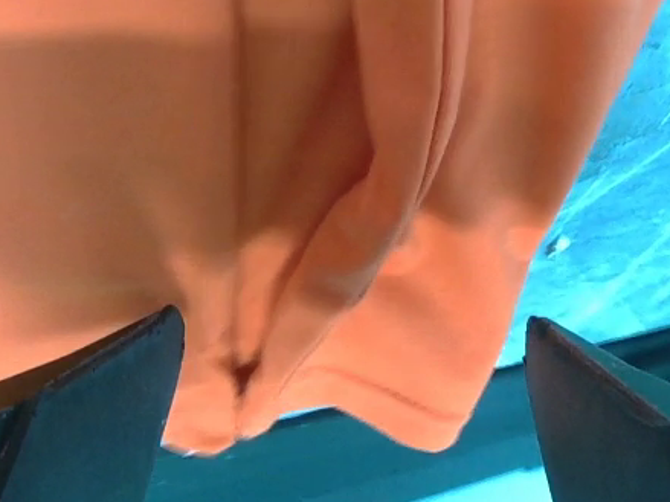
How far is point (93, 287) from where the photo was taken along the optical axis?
0.149 meters

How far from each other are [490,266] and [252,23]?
0.301ft

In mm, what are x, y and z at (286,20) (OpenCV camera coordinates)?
(-9, -43, 114)

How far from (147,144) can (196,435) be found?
0.322ft

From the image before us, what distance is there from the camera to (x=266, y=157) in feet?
0.440

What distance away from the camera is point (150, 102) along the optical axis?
11.8 centimetres

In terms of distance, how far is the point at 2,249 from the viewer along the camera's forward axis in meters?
0.134

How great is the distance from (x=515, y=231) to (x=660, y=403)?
0.080 metres

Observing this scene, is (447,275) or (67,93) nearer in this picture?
(67,93)

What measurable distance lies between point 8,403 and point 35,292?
0.061 meters

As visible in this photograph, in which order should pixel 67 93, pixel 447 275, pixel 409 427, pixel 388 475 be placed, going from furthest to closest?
pixel 388 475 → pixel 409 427 → pixel 447 275 → pixel 67 93

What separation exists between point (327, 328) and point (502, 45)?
8.1cm

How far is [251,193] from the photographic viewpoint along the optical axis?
140 millimetres

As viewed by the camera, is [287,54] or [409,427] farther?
[409,427]

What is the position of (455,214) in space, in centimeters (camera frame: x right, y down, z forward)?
(3.1, -0.9, 15.3)

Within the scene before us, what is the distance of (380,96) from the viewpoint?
0.123m

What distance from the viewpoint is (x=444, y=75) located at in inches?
4.82

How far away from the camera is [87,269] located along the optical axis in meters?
0.144

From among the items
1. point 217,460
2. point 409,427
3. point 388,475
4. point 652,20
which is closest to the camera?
point 652,20

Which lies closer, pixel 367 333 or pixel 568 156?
pixel 568 156

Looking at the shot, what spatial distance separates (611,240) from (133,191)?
15.6cm

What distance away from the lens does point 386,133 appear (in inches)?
4.99

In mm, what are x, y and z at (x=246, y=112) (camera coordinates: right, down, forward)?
(-18, -29, 125)
